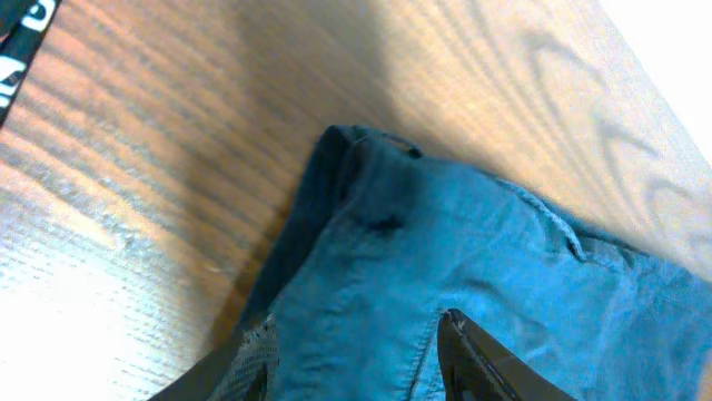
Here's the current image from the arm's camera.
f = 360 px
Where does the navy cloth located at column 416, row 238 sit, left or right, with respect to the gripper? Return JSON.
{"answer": "right"}
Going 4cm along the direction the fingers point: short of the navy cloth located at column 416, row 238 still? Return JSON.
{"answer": true}
